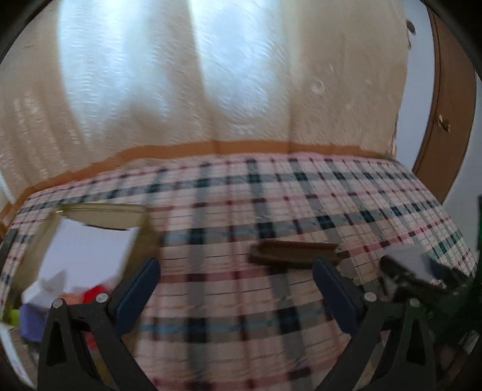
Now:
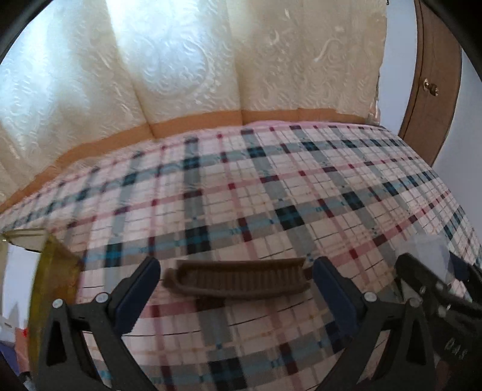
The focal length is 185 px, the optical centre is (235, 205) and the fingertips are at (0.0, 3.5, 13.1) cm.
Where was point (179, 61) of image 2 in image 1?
[251, 96]
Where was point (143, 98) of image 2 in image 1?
[216, 119]
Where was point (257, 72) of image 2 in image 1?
[304, 113]
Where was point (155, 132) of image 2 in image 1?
[220, 149]
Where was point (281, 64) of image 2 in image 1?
[322, 108]
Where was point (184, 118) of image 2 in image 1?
[245, 142]
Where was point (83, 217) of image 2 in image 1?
[158, 206]
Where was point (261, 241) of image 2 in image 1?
[308, 235]
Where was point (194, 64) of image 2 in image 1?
[261, 101]
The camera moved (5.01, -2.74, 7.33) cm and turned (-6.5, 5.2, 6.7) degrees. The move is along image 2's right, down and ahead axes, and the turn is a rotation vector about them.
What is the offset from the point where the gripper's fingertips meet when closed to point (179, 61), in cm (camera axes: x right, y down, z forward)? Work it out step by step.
Match in image 1: (251, 96)
Lens distortion: too large to triangulate
Depth by eye ≈ 17.7 cm
Right of the camera ≈ -7.3 cm
Down from the camera ≈ -18.8 cm
Offset = (right, down, depth) - fingertips = (-7.3, -18.8, 17.7) - (0.0, 3.5, 13.1) = (-7.3, -22.3, 4.6) cm
Would the fingertips close on that exact spot? no
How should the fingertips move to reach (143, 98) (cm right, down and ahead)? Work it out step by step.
Match in image 1: (216, 119)
Lens distortion: too large to triangulate
Depth by eye ≈ 21.0 cm
Right of the camera ≈ -13.3 cm
Down from the camera ≈ -15.6 cm
Offset = (right, down, depth) - fingertips = (-13.3, -15.6, 21.0) - (0.0, 3.5, 13.1) = (-13.3, -19.1, 7.9) cm
Would the fingertips close on that exact spot? no
